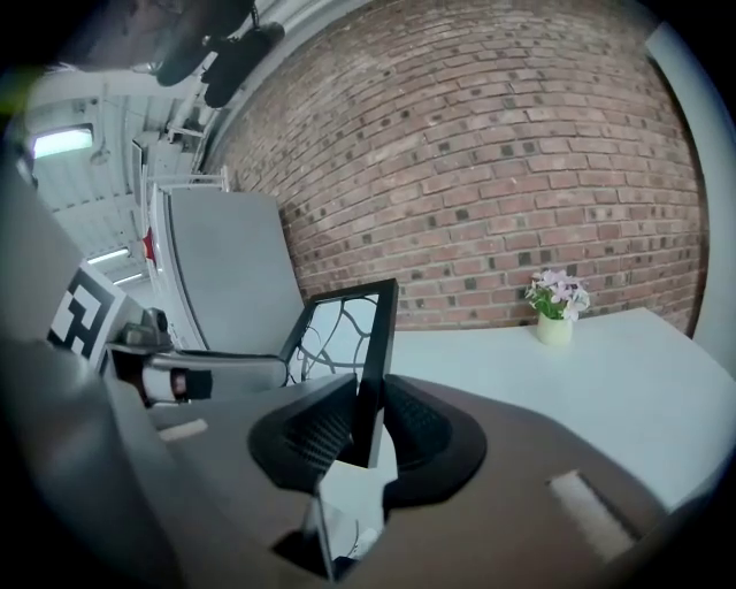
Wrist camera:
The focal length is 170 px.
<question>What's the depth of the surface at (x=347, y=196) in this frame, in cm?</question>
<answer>65.2</answer>
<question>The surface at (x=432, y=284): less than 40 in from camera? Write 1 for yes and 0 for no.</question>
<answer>1</answer>
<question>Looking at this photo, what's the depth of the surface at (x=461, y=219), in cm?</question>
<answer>50.4</answer>
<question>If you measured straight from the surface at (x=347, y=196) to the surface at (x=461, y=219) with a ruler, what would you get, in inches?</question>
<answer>17.5</answer>
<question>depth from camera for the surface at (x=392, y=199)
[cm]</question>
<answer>58.2</answer>
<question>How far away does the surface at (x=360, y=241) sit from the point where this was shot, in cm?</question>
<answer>69.0</answer>
